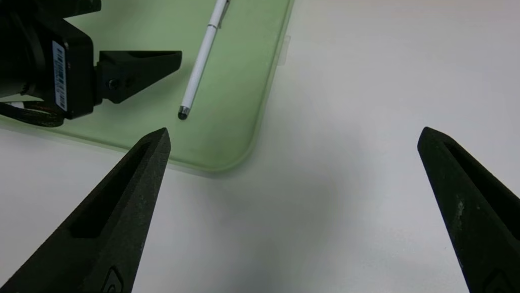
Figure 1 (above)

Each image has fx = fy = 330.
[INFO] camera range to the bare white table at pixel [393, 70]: 27.4 centimeters
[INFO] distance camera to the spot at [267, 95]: 28.5 centimeters
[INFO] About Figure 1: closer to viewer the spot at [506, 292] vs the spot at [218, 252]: the spot at [506, 292]
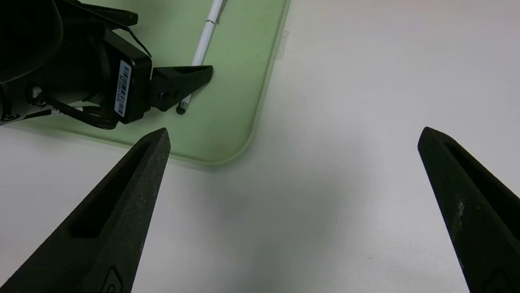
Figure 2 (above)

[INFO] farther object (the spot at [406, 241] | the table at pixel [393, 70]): the table at pixel [393, 70]
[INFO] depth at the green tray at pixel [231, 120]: 28.1 centimeters
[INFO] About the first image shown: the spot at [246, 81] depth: 29.2 centimeters
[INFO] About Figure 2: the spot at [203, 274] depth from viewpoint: 24.8 centimeters
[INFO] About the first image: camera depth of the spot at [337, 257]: 23.9 centimeters
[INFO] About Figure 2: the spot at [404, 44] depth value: 27.8 centimeters
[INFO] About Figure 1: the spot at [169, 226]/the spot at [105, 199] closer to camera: the spot at [105, 199]
